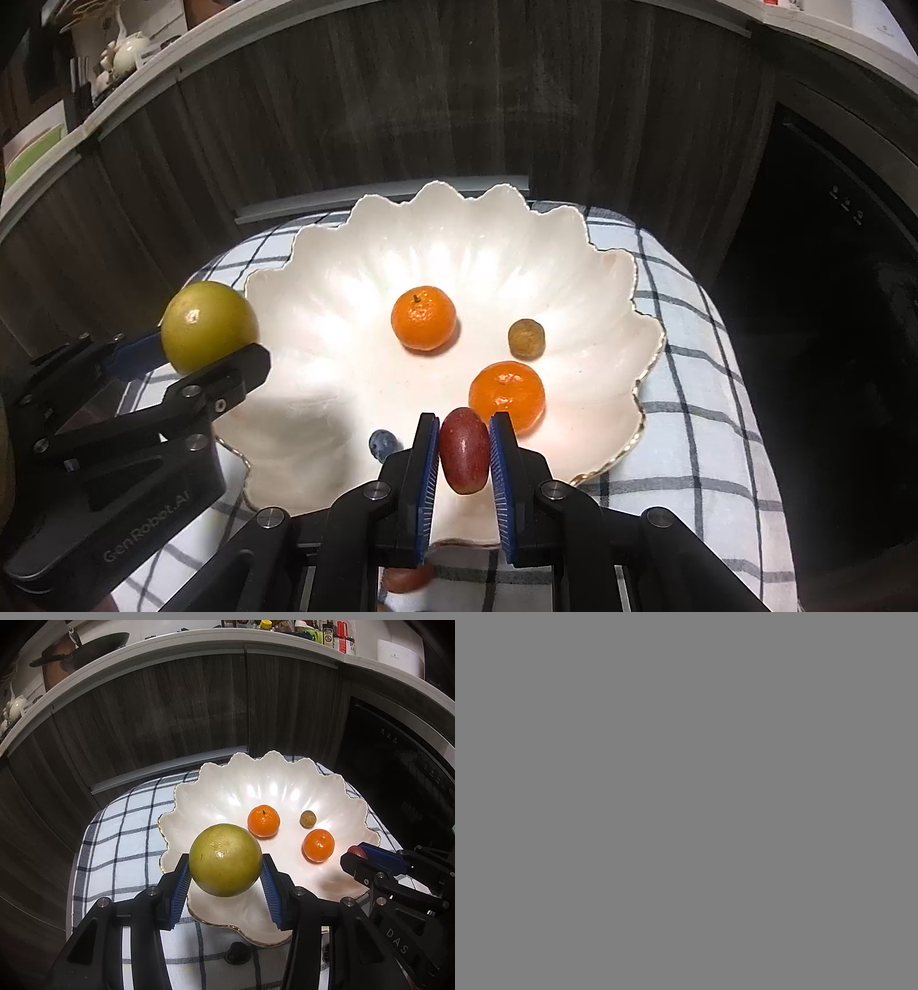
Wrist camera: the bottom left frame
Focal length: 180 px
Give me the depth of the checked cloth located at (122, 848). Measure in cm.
25.6 cm from the camera.
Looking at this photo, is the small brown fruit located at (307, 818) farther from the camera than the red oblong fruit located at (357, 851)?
yes
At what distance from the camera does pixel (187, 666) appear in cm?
That's 32.4 cm.
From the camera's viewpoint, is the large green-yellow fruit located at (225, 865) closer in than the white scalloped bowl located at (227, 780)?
yes
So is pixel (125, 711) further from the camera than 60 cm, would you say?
no
